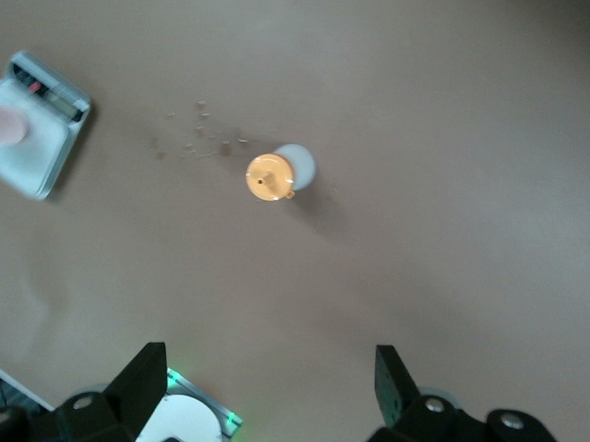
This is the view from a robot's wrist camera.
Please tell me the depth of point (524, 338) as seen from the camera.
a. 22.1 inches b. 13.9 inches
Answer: a
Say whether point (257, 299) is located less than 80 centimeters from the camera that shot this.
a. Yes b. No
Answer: a
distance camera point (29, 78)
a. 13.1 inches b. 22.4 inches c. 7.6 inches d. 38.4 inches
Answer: b
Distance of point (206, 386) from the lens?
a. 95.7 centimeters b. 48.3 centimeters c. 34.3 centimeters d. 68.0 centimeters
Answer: d
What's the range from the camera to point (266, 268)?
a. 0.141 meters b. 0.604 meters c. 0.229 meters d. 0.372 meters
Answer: b
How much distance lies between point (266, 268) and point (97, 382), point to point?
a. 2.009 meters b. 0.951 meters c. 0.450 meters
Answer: c
